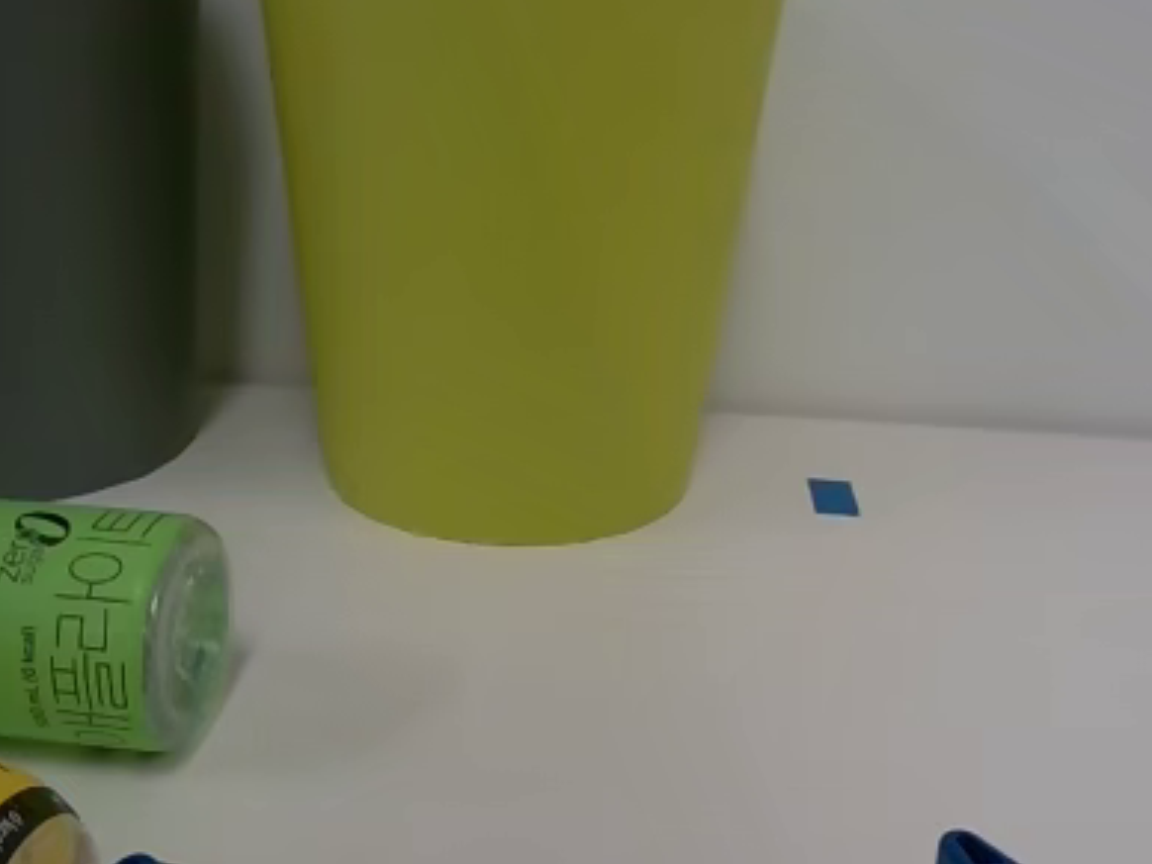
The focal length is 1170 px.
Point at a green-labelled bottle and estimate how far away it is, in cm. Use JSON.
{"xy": [93, 627], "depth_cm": 28.4}
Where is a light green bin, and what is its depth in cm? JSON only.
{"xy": [518, 164], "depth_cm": 37.4}
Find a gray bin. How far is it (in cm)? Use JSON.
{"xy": [19, 84], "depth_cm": 39.0}
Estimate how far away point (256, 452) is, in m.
0.521
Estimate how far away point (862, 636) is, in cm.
39.6
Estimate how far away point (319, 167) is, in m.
0.400
